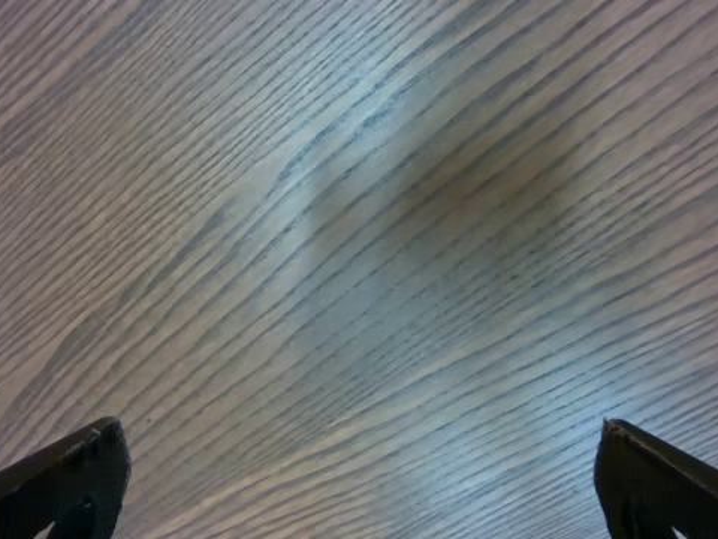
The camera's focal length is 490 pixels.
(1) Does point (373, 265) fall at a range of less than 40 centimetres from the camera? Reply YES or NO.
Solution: YES.
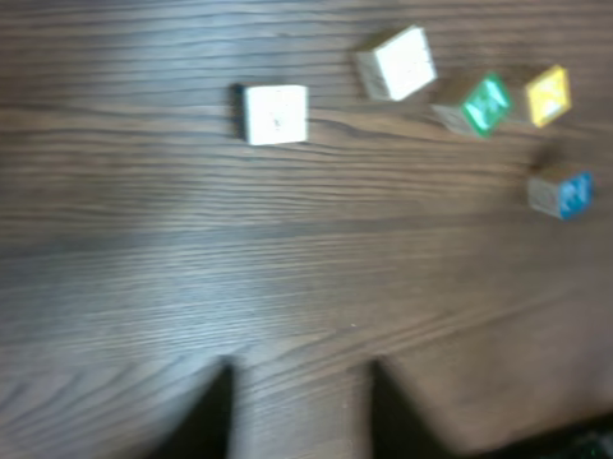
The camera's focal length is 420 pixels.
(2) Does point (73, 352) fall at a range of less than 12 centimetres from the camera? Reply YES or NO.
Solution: NO.
